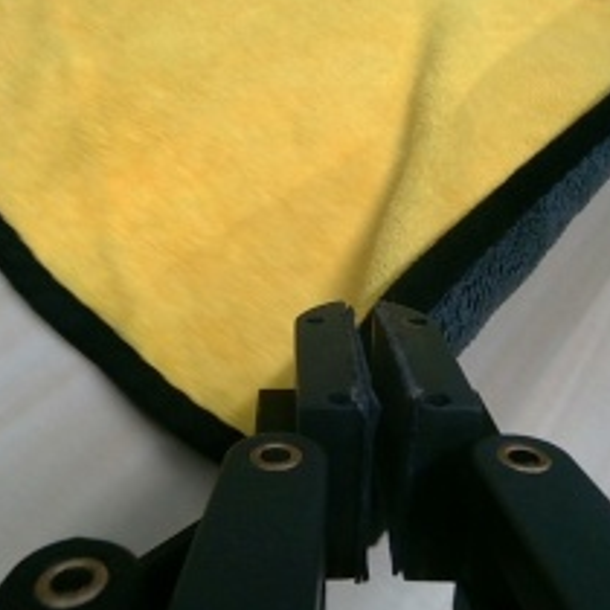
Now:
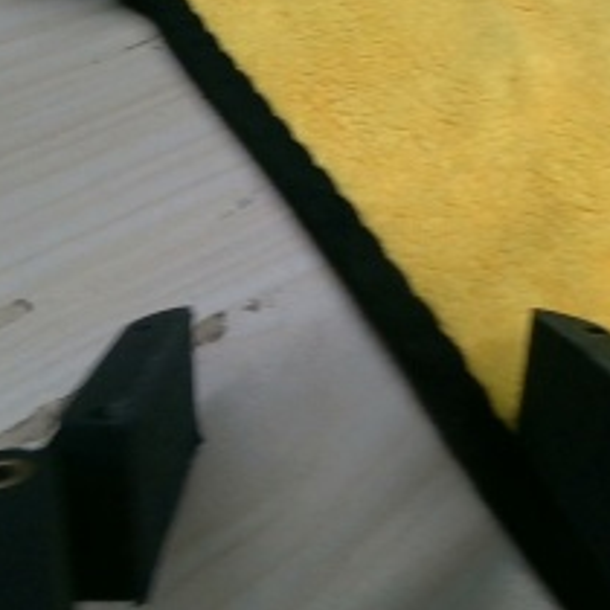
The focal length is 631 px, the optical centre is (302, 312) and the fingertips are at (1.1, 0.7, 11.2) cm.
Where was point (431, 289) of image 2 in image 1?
out of view
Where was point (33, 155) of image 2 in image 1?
out of view
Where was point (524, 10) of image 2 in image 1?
[72, 27]
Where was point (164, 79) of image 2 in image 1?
out of view
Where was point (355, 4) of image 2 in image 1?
out of view
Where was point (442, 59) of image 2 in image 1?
[13, 62]
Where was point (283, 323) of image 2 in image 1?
out of view
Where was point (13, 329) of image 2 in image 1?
out of view
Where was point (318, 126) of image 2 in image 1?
out of view
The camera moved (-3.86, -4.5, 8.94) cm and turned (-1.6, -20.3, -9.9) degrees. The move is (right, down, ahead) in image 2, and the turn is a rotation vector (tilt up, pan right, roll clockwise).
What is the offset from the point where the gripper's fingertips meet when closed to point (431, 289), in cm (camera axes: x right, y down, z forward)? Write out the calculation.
In image 1: out of view, so can't triangulate
Depth ≈ 12.3 cm
Right of the camera = (x − centre x) × depth ÷ focal length = (431 − 302) × 12.3 ÷ 631 = 2.5 cm
Down from the camera = (y − centre y) × depth ÷ focal length = (289 − 312) × 12.3 ÷ 631 = -0.4 cm
From the fingertips = (right, down, depth) − fingertips = (2.5, -0.4, 12.3) − (1.1, 0.7, 11.2) = (1.4, -1.1, 1.1) cm
Between the fingers? maybe
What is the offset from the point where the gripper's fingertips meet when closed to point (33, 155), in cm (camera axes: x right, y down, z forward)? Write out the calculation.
In image 1: out of view, so can't triangulate
Depth ≈ 14.0 cm
Right of the camera = (x − centre x) × depth ÷ focal length = (33 − 302) × 14.0 ÷ 631 = -6.0 cm
Down from the camera = (y − centre y) × depth ÷ focal length = (155 − 312) × 14.0 ÷ 631 = -3.5 cm
From the fingertips = (right, down, depth) − fingertips = (-6.0, -3.5, 14.0) − (1.1, 0.7, 11.2) = (-7.1, -4.2, 2.8) cm
Between the fingers? no
